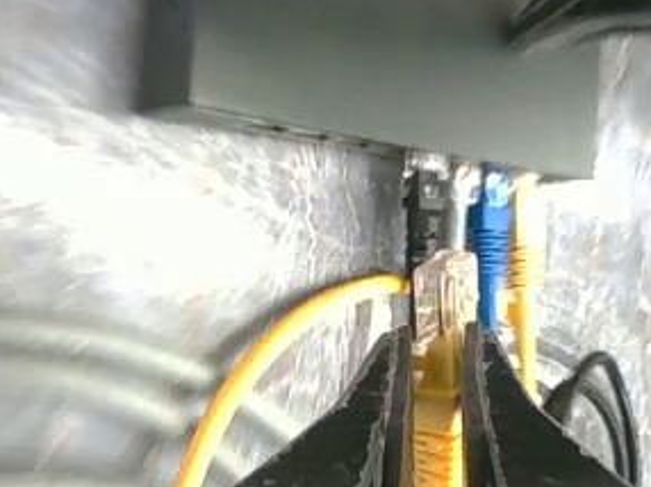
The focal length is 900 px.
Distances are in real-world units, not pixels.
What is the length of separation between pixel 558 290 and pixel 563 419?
238 millimetres

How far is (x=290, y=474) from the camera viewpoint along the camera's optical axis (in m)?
0.09

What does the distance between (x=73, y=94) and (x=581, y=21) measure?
12.9 centimetres

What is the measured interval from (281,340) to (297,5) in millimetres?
86

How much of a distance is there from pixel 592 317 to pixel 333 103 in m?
0.17

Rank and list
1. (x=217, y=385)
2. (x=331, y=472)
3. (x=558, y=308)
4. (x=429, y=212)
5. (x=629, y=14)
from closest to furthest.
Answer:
1. (x=331, y=472)
2. (x=629, y=14)
3. (x=217, y=385)
4. (x=429, y=212)
5. (x=558, y=308)

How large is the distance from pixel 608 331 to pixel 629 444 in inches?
1.89

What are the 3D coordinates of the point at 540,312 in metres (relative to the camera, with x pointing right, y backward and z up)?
(0.079, -0.323, -0.026)

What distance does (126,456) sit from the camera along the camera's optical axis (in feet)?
0.73

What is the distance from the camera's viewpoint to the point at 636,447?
1.156ft

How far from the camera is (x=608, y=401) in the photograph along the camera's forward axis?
1.144 feet

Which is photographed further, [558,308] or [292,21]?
[558,308]

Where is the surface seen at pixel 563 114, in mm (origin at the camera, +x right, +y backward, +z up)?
(79, -288, 42)

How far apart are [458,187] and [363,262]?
37 mm

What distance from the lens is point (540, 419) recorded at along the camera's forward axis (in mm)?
101

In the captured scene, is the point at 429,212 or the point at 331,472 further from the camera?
the point at 429,212

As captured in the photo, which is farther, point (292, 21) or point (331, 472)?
point (292, 21)

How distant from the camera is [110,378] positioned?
0.717ft

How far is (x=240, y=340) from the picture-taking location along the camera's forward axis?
241 millimetres

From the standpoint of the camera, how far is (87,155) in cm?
21.4

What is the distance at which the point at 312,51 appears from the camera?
222 millimetres

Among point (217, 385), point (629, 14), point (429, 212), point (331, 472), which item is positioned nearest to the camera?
point (331, 472)

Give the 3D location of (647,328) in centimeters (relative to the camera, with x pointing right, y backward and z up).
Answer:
(13.9, -37.1, -3.7)
